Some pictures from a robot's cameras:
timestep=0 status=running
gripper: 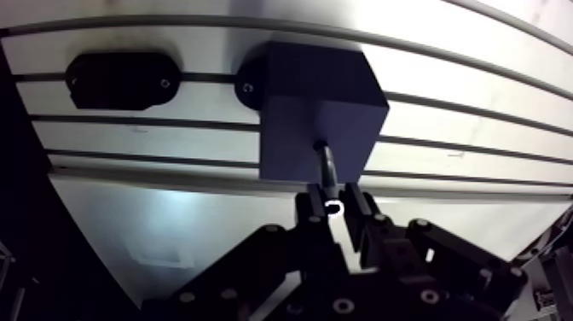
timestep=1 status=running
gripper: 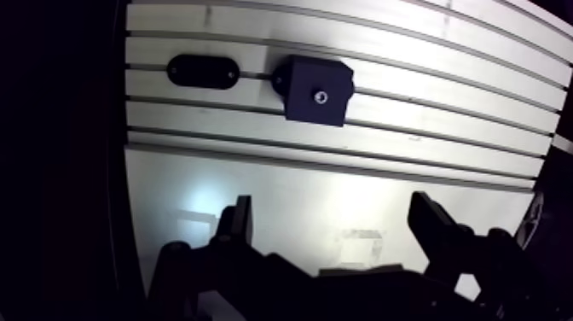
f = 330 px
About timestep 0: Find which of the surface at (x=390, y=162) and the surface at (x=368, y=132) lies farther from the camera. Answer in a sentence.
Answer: The more distant is the surface at (x=390, y=162).
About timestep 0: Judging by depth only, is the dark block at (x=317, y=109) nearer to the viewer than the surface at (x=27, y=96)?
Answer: yes
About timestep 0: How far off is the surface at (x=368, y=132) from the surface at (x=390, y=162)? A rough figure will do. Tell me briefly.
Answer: Best guess: 6 in.
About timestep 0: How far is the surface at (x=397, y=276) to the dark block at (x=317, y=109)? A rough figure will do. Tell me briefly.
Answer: approx 5 in
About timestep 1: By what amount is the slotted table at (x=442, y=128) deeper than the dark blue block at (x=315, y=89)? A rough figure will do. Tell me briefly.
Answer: Roughly 4 in farther from the camera.
